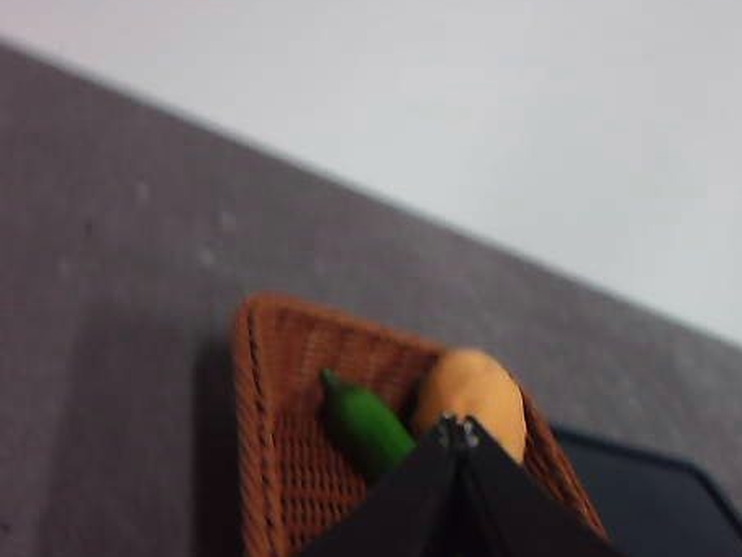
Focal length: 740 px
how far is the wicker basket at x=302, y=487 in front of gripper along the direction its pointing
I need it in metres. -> 0.200 m.
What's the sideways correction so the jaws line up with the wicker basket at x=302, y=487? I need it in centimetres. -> 7.8 cm left.
